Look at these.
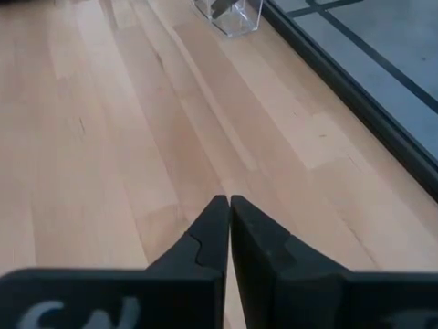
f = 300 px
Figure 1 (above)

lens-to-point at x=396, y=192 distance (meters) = 0.316
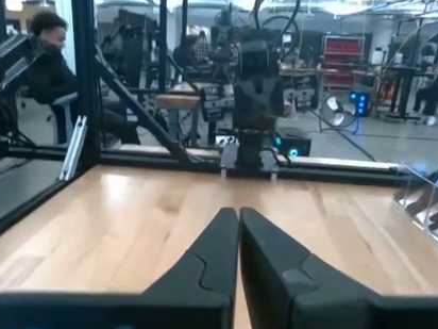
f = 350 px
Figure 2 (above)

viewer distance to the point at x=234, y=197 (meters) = 0.643
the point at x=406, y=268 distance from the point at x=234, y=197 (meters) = 0.297
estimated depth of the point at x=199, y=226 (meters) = 0.523
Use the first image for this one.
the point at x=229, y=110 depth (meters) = 0.371
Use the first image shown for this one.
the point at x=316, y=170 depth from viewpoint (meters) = 0.326
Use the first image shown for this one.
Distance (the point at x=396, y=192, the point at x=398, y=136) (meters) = 0.064
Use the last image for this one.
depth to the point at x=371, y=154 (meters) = 3.244
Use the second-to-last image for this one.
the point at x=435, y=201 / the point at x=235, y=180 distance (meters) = 0.203
